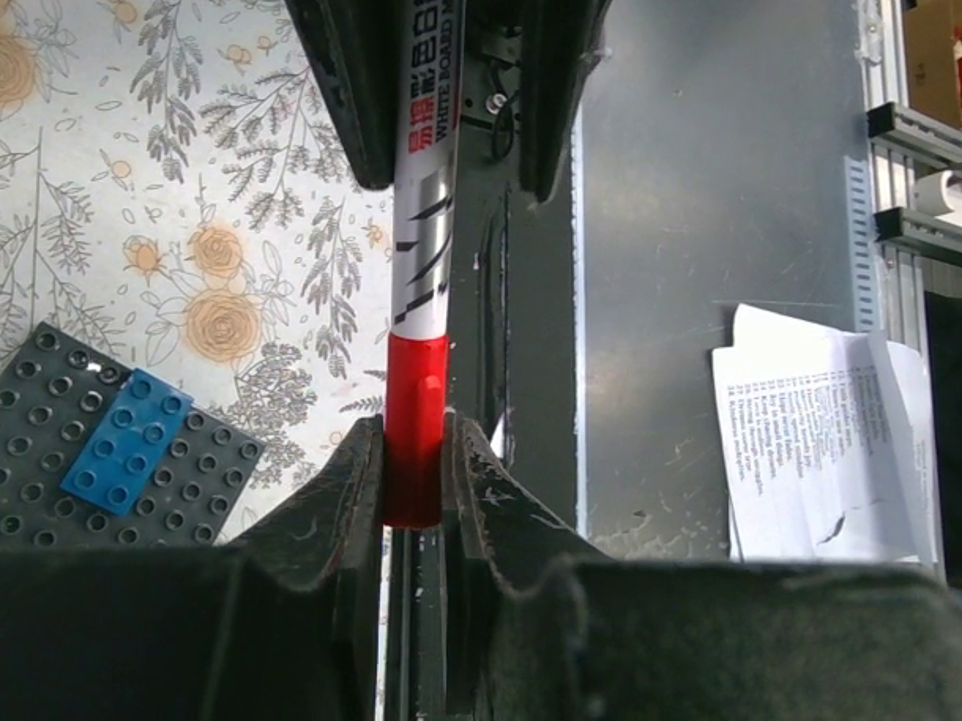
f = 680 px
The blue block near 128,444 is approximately 3.2 cm in width.
